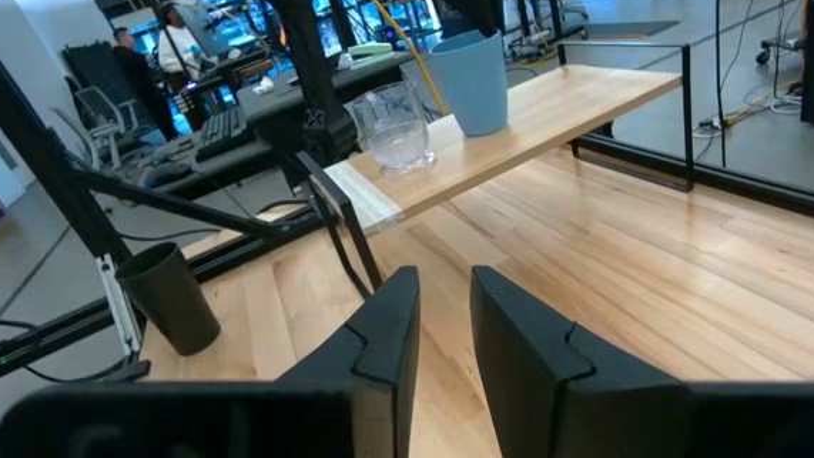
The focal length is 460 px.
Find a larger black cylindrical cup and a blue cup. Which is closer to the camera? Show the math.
Larger black cylindrical cup: pixel (156, 277), depth ≈ 52.7 cm
Blue cup: pixel (465, 60), depth ≈ 47.7 cm
Comparison: 47.7 < 52.7
Answer: blue cup
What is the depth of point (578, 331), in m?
0.072
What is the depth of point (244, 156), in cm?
110.4
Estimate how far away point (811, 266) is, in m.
0.416
